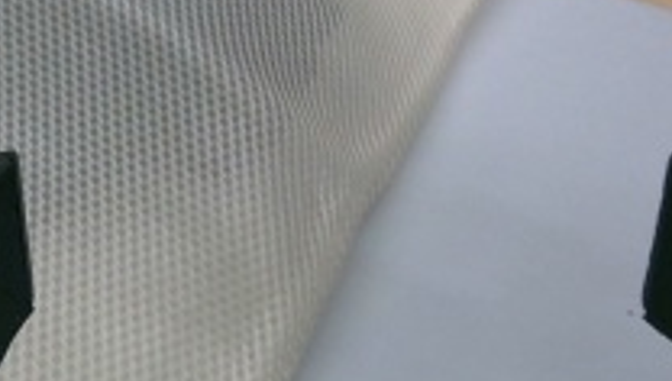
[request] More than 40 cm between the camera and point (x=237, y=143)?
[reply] No
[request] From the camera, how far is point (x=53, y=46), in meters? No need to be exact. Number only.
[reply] 0.22
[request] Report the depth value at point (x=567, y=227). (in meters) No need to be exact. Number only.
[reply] 0.29
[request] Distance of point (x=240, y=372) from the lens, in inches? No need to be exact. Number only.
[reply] 9
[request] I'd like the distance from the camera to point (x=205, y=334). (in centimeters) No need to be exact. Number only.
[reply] 22
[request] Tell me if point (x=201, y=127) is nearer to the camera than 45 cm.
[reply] Yes
